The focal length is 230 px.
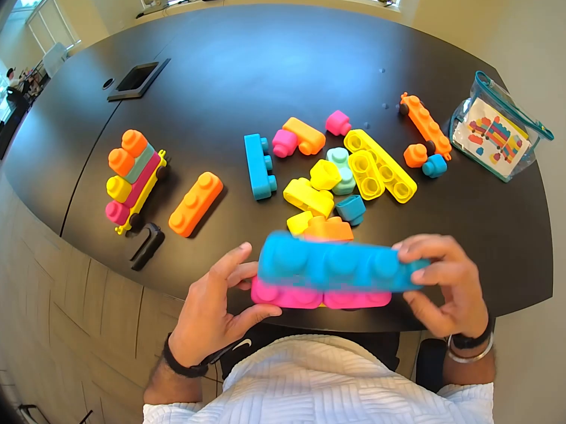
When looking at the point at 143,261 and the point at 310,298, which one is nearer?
the point at 310,298

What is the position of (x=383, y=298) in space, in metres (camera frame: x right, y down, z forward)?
(0.124, 0.110, 0.257)

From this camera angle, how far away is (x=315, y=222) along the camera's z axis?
0.360 meters

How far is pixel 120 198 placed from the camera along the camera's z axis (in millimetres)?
387

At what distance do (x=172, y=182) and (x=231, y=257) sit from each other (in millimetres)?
343

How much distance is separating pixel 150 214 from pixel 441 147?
68.4 cm

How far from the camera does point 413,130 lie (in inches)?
19.09

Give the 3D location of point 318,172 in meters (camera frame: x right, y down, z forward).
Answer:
(0.062, -0.070, 0.401)

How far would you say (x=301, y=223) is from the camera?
1.267 feet

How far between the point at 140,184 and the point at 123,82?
1.863ft

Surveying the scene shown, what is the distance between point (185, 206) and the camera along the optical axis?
406 mm

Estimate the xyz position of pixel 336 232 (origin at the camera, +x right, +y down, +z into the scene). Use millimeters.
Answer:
(85, 32, 362)

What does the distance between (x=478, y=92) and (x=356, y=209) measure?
1.469ft

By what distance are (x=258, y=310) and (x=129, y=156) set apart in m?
0.362

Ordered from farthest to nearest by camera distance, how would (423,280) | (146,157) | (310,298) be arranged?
(146,157)
(310,298)
(423,280)

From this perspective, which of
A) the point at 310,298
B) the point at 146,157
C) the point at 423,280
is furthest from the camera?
the point at 146,157

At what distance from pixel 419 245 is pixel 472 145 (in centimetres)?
47.5

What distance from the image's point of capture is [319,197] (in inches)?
16.16

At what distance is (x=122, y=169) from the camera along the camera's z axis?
36.3 centimetres

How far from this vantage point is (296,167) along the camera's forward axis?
484 mm

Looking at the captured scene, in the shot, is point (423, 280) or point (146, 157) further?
point (146, 157)

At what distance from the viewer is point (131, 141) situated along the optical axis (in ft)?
1.171
